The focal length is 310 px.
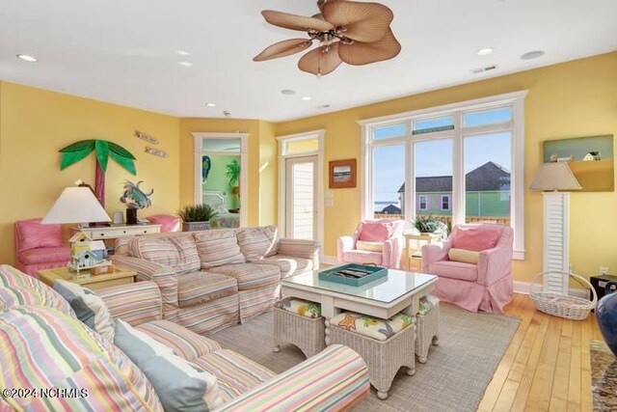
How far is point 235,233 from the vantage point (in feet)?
12.1

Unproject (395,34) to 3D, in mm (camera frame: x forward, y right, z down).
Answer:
(3039, 843, -1657)

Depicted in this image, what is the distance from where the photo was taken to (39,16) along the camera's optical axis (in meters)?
2.75

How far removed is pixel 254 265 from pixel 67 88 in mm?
3864

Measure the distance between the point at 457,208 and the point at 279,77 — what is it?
305 centimetres

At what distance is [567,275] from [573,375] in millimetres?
1654

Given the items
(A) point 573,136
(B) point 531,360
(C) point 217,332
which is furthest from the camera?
(A) point 573,136

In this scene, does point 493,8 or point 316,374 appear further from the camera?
point 493,8

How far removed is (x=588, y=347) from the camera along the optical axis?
8.07 feet

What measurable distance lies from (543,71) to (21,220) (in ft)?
23.0

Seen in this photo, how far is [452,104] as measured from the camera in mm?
4438

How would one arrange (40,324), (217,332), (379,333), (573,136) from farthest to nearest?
1. (573,136)
2. (217,332)
3. (379,333)
4. (40,324)

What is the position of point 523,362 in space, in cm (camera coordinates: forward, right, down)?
(228, 156, 113)

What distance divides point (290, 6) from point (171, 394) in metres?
2.79

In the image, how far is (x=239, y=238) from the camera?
12.1ft

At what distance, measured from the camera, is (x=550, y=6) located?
102 inches

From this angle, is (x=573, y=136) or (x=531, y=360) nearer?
(x=531, y=360)

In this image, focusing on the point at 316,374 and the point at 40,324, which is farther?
the point at 316,374

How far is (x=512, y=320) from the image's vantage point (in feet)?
9.91

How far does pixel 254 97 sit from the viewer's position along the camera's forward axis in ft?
16.3

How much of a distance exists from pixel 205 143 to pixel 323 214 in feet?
8.85

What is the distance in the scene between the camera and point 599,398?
1853 mm

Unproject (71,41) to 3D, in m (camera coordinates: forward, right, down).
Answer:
(3.15, -2.37, -1.65)
